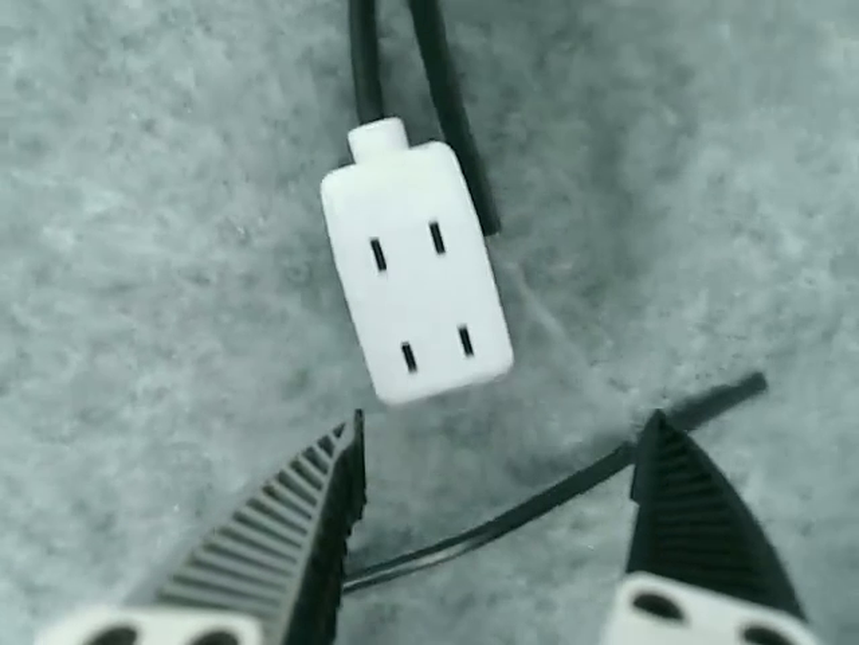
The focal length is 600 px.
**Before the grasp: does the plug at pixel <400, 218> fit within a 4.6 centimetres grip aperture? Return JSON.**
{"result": true}

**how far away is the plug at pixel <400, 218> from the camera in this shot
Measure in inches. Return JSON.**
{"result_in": 4.7}

